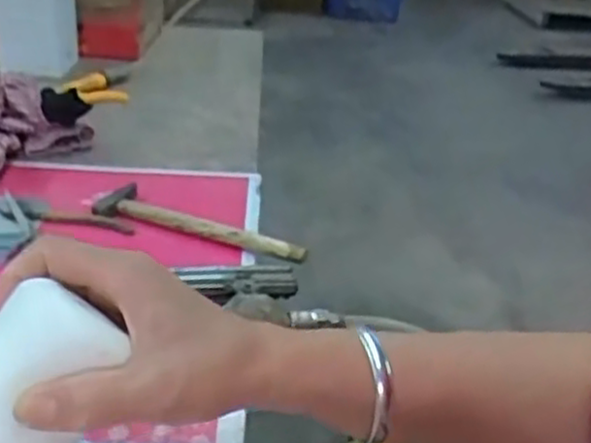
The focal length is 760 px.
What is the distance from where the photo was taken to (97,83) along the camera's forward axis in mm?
1194

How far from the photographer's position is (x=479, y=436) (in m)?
0.371

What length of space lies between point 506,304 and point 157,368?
1.781 metres

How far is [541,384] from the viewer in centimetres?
37.3

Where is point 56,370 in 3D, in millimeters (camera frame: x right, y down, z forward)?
(-100, 62, 309)

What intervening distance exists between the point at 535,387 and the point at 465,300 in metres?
1.598

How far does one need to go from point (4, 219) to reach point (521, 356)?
0.617 metres

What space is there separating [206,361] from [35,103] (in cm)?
72.3

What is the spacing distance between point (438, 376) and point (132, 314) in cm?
15.2

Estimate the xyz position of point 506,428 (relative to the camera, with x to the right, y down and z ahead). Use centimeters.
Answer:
(10.1, 10.1, 36.9)

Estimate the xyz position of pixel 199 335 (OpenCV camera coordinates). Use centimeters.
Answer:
(-4.4, 5.2, 34.2)

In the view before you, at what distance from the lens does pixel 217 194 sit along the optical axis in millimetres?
1009

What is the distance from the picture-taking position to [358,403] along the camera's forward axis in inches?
14.35

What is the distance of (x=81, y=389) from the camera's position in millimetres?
305

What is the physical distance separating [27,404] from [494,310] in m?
1.740

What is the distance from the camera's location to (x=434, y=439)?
376 mm

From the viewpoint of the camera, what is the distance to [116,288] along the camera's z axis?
0.339 metres

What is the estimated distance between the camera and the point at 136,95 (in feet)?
3.995
